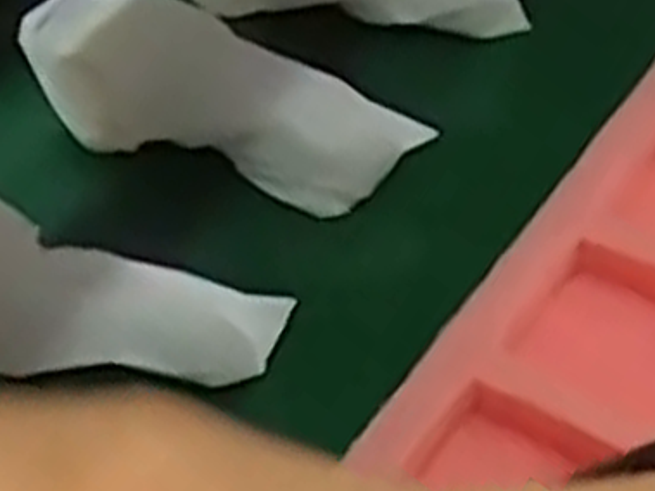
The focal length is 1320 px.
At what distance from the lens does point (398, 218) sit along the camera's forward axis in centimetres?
60.7

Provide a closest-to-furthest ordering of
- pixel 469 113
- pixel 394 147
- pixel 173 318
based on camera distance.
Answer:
pixel 173 318 → pixel 394 147 → pixel 469 113

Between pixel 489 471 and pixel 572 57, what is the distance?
0.280 meters

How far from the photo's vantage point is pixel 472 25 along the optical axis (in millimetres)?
656

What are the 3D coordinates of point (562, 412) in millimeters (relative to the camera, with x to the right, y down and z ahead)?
(84, 59, 465)

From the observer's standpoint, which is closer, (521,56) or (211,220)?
(211,220)

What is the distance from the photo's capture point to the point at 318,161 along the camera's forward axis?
0.571m

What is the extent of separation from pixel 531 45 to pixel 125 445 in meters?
0.476

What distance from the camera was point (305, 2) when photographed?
665 mm

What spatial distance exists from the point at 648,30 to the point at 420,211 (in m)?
0.178

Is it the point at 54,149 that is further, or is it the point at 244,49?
the point at 54,149

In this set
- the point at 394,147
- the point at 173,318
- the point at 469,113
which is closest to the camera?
the point at 173,318

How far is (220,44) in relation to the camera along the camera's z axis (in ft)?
1.897

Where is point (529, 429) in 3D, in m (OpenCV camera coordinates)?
(0.073, 0.066, 0.471)

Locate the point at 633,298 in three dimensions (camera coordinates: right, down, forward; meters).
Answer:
(0.121, 0.021, 0.516)

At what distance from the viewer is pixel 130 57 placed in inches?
23.04

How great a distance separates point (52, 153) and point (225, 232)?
0.125 m

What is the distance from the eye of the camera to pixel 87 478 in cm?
23.4

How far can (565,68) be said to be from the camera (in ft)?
2.224

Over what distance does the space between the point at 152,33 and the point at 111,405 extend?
34.9 centimetres

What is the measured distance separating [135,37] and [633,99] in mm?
219

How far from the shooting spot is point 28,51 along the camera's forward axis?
0.618 m

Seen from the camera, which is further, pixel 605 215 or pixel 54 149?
pixel 54 149
